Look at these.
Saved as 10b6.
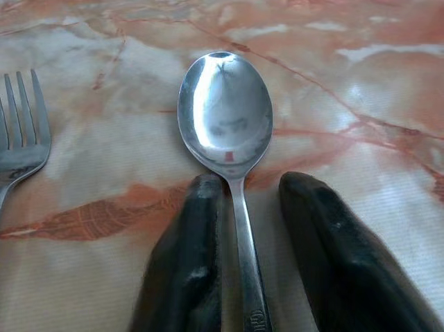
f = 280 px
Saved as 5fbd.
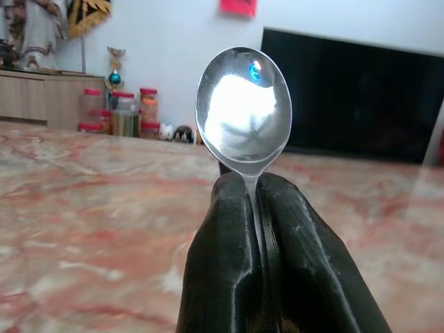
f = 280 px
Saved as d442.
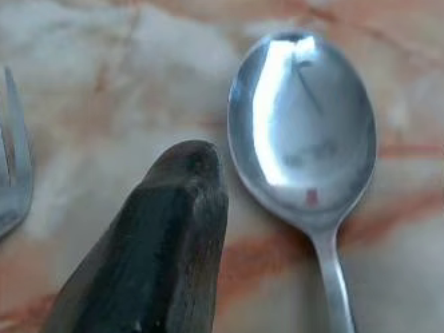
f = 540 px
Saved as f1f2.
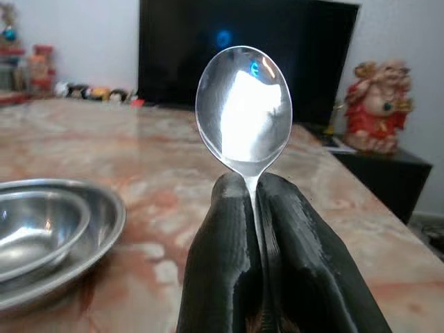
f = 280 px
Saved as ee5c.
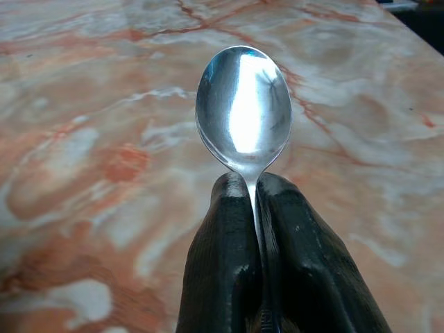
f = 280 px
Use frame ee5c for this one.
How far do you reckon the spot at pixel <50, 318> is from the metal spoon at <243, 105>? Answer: approx. 15.0 cm
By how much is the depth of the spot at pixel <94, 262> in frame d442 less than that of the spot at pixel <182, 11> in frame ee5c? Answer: 43.6 cm
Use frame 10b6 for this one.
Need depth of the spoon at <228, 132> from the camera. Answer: approx. 12.9 cm
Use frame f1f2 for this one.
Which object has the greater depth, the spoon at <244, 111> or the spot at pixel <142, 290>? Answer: the spot at pixel <142, 290>
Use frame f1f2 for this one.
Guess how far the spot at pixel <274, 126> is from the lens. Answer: approx. 11.9 cm
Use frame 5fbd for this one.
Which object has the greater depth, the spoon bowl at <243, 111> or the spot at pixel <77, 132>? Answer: the spot at pixel <77, 132>
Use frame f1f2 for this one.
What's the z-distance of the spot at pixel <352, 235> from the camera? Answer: approx. 36.7 cm
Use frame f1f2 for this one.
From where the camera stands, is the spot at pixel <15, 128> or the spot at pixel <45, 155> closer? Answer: the spot at pixel <45, 155>
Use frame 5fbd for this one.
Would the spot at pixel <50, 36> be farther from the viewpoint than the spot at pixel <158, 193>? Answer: yes
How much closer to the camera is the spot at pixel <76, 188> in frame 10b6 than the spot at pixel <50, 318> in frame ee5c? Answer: 3.4 cm
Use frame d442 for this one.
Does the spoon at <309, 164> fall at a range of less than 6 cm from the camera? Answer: no
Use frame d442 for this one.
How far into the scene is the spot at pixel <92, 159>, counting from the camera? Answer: approx. 16.7 cm
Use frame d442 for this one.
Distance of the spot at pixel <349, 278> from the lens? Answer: approx. 12.9 cm
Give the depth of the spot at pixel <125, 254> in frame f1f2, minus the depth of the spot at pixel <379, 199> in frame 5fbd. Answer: -34.7 cm
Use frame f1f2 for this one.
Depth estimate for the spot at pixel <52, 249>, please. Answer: approx. 26.1 cm
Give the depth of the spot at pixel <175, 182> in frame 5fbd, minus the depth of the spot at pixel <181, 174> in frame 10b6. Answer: 48.6 cm
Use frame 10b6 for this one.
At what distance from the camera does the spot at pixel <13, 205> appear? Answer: approx. 11.2 cm
